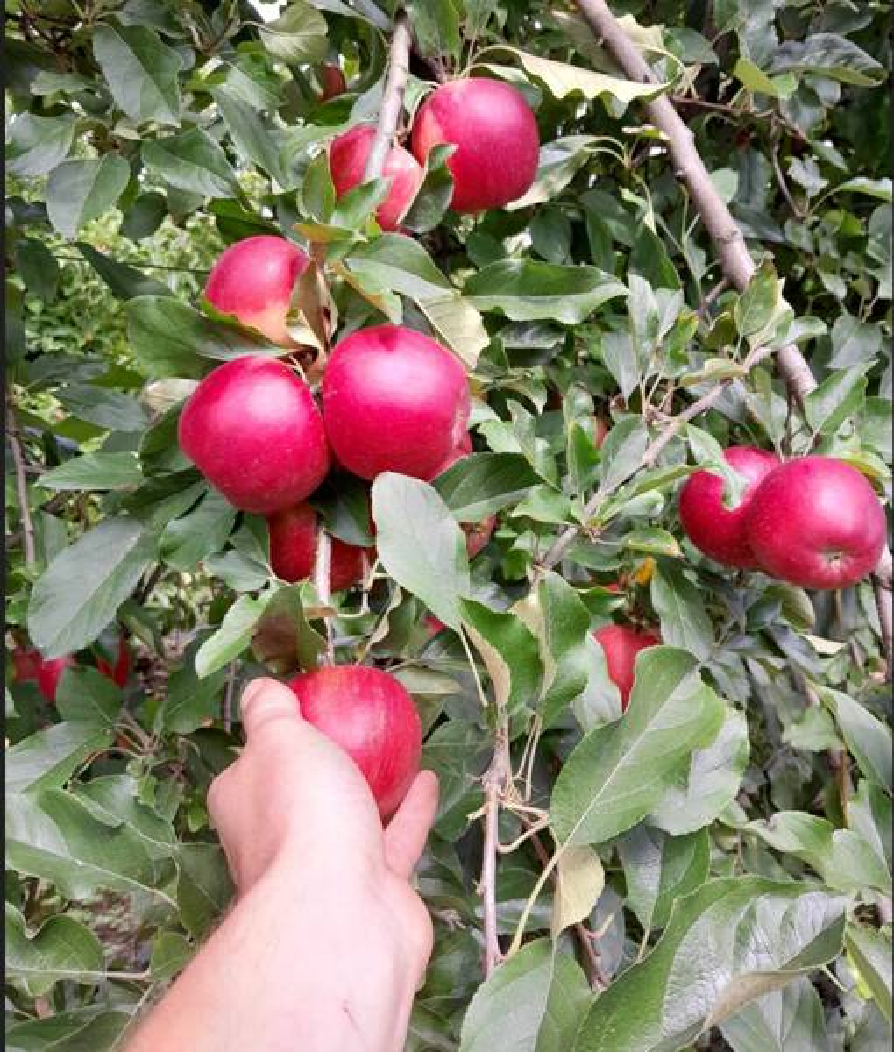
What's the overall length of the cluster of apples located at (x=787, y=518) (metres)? 0.110 metres end to end.
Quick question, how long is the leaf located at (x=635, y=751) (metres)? 0.092 metres, roughly.
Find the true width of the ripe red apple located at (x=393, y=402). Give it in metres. Approximately 0.070 metres.
